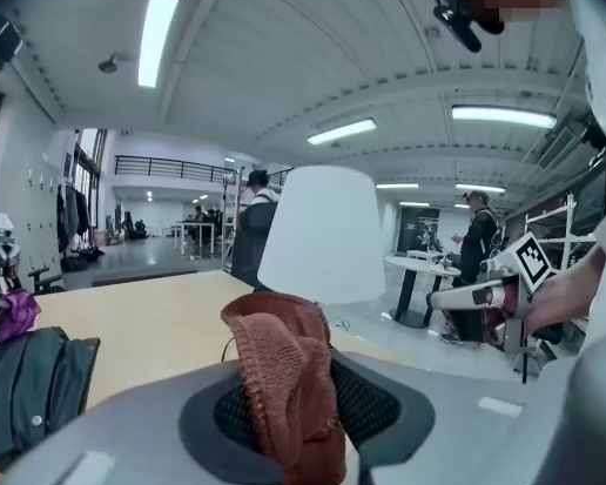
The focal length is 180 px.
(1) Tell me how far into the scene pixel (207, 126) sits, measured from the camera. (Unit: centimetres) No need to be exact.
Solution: About 296 cm
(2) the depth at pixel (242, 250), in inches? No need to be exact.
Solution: About 36 in
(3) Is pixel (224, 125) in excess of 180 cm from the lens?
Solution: Yep
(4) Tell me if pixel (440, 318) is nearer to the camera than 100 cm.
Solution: Nope
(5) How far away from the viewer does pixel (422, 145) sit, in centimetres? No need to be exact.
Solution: About 290 cm
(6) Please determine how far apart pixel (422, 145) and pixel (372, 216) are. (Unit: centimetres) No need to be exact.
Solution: About 395 cm
